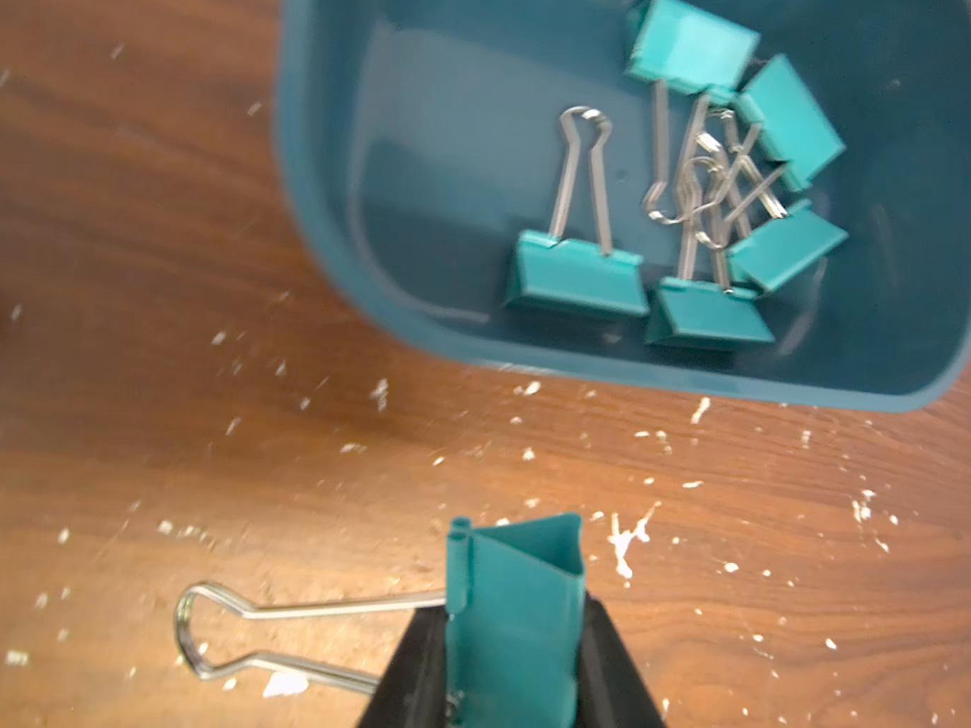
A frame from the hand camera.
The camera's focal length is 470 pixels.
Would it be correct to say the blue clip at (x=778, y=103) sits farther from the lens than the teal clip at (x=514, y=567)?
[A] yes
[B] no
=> A
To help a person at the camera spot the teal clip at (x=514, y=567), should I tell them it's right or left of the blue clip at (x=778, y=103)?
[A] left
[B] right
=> A
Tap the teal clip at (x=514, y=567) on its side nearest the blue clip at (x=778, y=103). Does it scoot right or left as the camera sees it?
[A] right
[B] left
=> B
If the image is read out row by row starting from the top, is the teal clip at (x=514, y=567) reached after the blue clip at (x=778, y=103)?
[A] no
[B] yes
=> B
